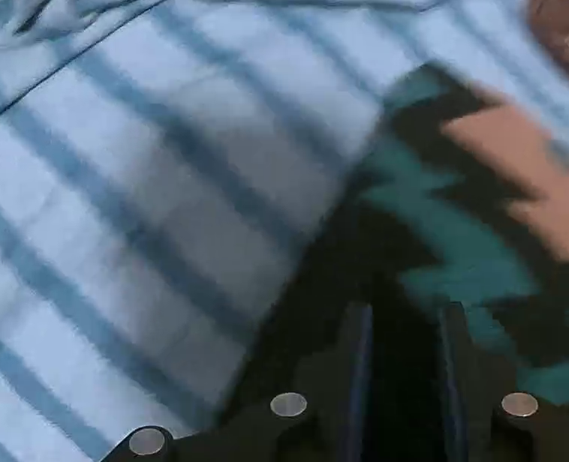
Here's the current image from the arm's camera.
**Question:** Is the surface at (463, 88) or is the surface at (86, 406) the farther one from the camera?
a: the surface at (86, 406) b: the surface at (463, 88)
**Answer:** b: the surface at (463, 88)

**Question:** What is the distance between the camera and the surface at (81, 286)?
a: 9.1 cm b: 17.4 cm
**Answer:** b: 17.4 cm

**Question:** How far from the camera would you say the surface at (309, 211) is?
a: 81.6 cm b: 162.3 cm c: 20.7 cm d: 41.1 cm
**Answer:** c: 20.7 cm

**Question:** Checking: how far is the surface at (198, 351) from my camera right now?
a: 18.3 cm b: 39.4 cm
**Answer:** a: 18.3 cm

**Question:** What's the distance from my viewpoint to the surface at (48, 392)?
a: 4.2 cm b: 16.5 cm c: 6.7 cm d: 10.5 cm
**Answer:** b: 16.5 cm

